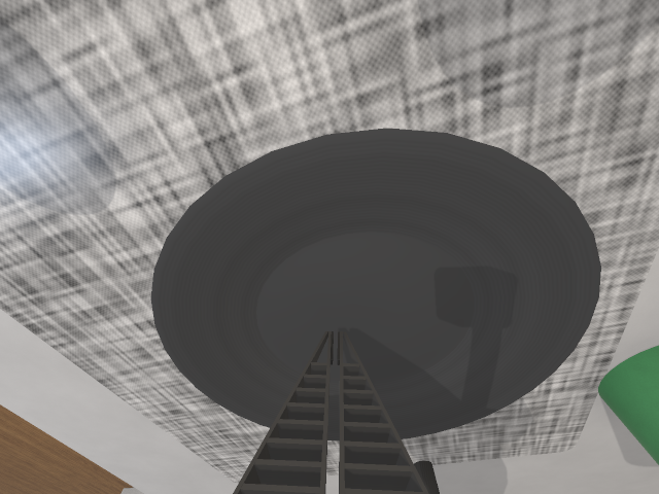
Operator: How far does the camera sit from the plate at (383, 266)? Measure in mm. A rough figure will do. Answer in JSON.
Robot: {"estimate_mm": 137}
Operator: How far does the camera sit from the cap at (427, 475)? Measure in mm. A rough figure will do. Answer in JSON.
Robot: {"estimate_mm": 265}
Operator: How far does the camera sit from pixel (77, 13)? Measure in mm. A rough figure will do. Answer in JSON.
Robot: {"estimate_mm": 88}
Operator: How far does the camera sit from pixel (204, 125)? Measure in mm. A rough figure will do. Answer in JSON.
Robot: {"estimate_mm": 106}
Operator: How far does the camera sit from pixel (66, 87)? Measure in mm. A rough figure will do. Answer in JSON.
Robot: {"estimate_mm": 100}
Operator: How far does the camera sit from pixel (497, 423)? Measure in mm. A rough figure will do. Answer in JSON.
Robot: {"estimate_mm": 232}
